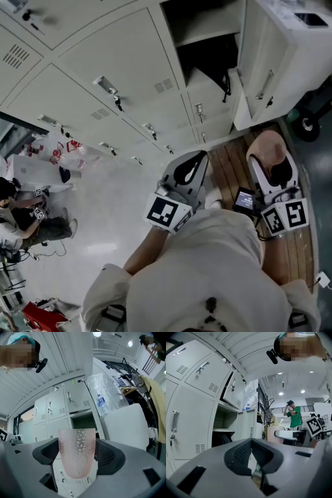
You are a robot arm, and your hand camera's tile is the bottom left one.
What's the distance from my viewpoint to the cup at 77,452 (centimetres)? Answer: 6.5 cm.
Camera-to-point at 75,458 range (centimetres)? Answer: The depth is 6.4 cm.
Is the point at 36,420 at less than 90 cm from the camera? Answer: Yes
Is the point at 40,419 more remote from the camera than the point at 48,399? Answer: No
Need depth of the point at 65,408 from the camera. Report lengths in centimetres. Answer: Close to 53.6 cm.
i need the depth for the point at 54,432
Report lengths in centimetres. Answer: 46.2 cm, roughly.
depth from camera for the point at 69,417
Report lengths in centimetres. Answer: Looks like 50.5 cm.
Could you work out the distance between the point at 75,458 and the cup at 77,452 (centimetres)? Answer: Looks like 1.2 cm.
